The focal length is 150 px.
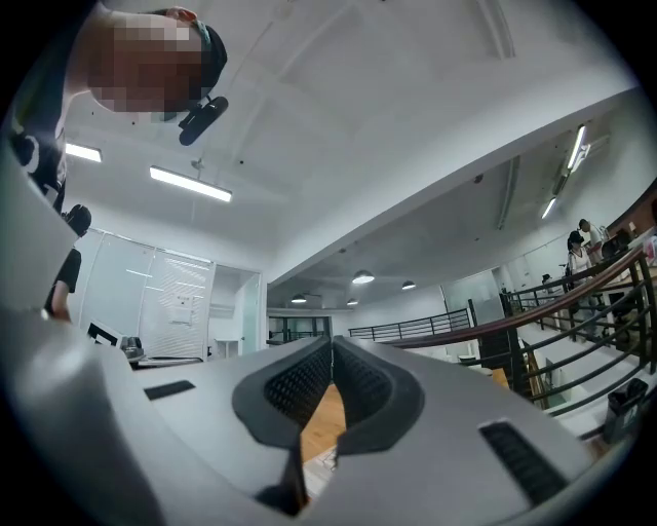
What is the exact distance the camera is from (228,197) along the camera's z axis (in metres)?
1.881

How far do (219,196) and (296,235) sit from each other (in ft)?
4.499

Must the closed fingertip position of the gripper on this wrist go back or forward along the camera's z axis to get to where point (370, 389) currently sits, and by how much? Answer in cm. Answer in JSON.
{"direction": "back", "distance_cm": 4.1}

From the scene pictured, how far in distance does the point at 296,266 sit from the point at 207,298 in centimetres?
168.5

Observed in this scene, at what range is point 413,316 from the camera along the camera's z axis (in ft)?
17.737

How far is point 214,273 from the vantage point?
246.5cm

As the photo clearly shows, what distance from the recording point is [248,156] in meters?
2.118

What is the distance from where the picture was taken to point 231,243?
9.457ft

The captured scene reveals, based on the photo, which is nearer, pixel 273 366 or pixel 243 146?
pixel 273 366

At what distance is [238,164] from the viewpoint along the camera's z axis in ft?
7.222

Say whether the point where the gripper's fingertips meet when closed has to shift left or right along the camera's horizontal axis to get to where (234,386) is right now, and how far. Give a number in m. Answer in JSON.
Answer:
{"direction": "left", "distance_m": 0.031}

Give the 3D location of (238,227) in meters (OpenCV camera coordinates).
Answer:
(-2.031, -0.791, 3.106)

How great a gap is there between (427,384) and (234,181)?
3.436m

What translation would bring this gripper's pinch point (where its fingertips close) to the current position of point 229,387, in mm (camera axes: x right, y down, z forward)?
(-32, -5, -62)

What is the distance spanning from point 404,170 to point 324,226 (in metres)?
1.193

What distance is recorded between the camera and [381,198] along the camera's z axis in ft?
4.822

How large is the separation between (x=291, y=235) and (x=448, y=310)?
225.83 inches

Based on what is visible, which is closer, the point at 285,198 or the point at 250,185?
the point at 250,185

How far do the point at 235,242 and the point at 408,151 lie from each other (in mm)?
3319

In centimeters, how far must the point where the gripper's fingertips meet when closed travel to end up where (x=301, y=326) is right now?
670.6

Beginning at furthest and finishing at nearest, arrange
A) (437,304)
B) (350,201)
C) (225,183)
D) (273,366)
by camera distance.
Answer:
(437,304) > (225,183) > (350,201) > (273,366)

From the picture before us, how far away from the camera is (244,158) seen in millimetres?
2137

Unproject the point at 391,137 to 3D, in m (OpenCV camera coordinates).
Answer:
(0.742, -1.530, 1.508)

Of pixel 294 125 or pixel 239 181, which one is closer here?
pixel 294 125

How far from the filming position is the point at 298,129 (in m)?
1.883

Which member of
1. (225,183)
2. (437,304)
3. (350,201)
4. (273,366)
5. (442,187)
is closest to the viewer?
(273,366)

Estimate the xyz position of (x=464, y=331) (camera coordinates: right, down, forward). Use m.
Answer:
(0.861, 0.437, 0.767)
